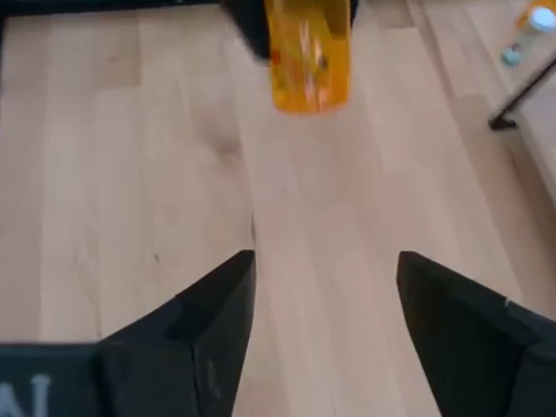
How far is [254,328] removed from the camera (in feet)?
1.05

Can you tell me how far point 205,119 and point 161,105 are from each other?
0.161 feet

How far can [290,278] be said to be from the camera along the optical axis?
0.34 meters

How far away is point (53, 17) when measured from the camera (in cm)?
42.6

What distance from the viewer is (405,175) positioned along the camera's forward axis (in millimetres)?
381

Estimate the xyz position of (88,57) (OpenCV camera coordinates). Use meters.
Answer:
(-0.206, -0.165, 0.410)

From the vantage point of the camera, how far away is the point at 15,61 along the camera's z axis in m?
0.40

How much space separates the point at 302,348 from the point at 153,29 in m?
0.38

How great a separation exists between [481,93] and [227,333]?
453 millimetres

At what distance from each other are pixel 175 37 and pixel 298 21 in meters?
0.33

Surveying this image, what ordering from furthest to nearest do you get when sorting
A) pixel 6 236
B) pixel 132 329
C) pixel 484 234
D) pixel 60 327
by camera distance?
1. pixel 484 234
2. pixel 6 236
3. pixel 60 327
4. pixel 132 329

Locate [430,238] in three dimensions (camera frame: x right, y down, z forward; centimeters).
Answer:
(14.8, 2.8, 35.8)

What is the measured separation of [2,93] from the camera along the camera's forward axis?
388 mm

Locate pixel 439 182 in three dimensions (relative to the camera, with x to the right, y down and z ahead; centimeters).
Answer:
(16.7, -2.7, 38.0)

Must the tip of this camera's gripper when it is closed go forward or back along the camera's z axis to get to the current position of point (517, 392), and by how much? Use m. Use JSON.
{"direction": "back", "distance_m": 0.050}

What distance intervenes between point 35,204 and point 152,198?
105 mm

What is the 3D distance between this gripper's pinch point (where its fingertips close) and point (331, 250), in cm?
24.3

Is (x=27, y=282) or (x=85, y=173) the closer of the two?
(x=27, y=282)

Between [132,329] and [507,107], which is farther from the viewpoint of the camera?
[507,107]

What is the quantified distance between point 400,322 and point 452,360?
0.27m

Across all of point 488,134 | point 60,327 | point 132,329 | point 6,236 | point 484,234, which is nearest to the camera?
point 132,329

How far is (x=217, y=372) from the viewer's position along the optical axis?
73 millimetres

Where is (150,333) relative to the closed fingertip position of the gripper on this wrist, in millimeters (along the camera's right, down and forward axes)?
(-35, 4, -47)

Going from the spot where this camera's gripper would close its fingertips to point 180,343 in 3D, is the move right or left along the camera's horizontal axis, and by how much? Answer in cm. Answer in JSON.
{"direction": "left", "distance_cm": 2.9}

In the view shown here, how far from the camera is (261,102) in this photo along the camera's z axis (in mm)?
402

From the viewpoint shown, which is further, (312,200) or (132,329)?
(312,200)

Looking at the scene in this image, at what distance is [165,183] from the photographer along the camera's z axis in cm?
36.4
